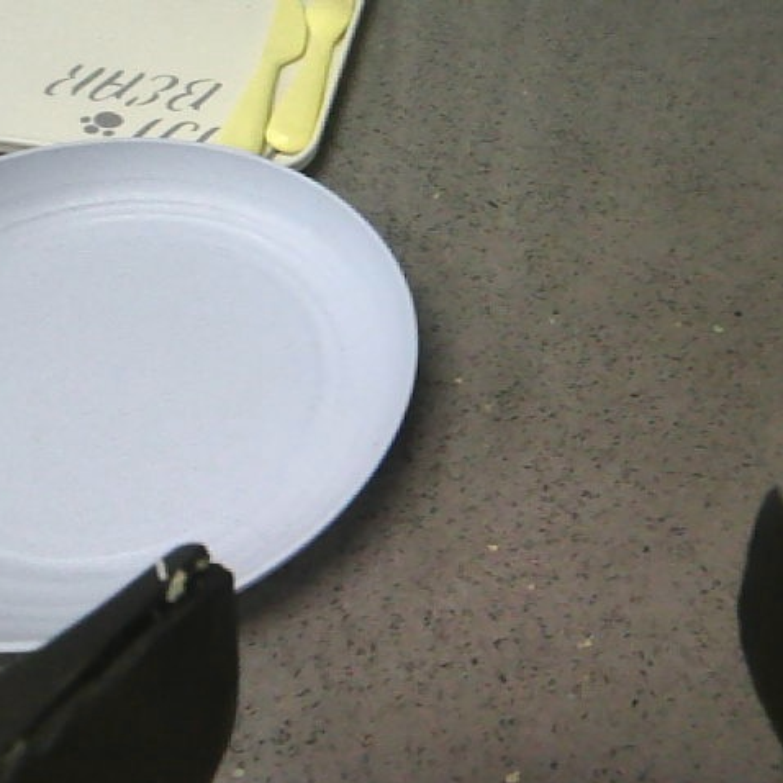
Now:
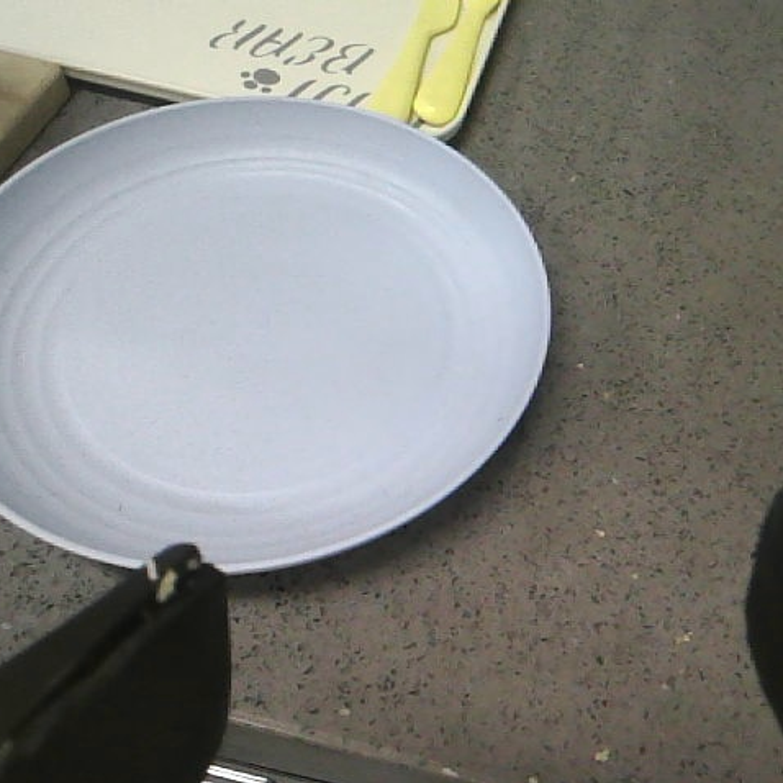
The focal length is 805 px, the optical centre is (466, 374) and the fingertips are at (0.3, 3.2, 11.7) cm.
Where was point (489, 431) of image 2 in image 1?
[365, 458]
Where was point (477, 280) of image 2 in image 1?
[344, 306]
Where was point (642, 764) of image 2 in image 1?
[555, 780]
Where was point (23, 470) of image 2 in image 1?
out of view
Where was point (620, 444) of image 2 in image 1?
[505, 455]
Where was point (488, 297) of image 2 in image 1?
[357, 322]
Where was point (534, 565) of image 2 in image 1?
[428, 590]
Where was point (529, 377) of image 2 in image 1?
[401, 399]
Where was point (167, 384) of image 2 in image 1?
[17, 449]
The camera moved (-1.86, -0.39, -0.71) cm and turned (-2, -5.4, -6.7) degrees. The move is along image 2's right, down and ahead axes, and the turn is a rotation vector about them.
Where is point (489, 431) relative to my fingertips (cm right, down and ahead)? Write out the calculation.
In image 1: (365, 458)
Lens distortion: small
Corrected for the turn = (365, 458) rotated by (2, 5.4, 6.7) degrees = (434, 421)
Parallax in x = 434 - 489 = -55 px
Pixels from centre = 434 - 466 = -32 px
Depth = (focal length * move right - pixels from centre * move ahead) / parallax = (805 * (-1.86) - (-32) * (-0.71)) / (-55) = (-1497.3 - 22.72) / (-55) = -1520.02 / (-55) = 27.6 cm
Right of the camera = (x - centre x) * depth / focal length = (489 - 466) * 27.6 / 805 = 0.8 cm
Down from the camera = (y - centre y) * depth / focal length = (431 - 374) * 27.6 / 805 = 2.0 cm
From the fingertips = (right, down, depth) - fingertips = (0.8, 2.0, 27.6) - (0.3, 3.2, 11.7) = (0.5, -1.2, 15.9) cm
If I closed now, would that point be between the fingertips? no
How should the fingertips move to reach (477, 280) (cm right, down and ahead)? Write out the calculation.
In image 1: (344, 306)
Lens distortion: small
Corrected for the turn = (344, 306) rotated by (2, 5.4, 6.7) degrees = (431, 269)
Parallax in x = 431 - 477 = -46 px
Pixels from centre = 431 - 466 = -35 px
Depth = (focal length * move right - pixels from centre * move ahead) / parallax = (805 * (-1.86) - (-35) * (-0.71)) / (-46) = (-1497.3 - 24.85) / (-46) = -1522.15 / (-46) = 33.1 cm
Right of the camera = (x - centre x) * depth / focal length = (477 - 466) * 33.1 / 805 = 0.5 cm
Down from the camera = (y - centre y) * depth / focal length = (280 - 374) * 33.1 / 805 = -3.9 cm
From the fingertips = (right, down, depth) - fingertips = (0.5, -3.9, 33.1) - (0.3, 3.2, 11.7) = (0.2, -7.1, 21.4) cm
If I closed now, would that point be between the fingertips? no
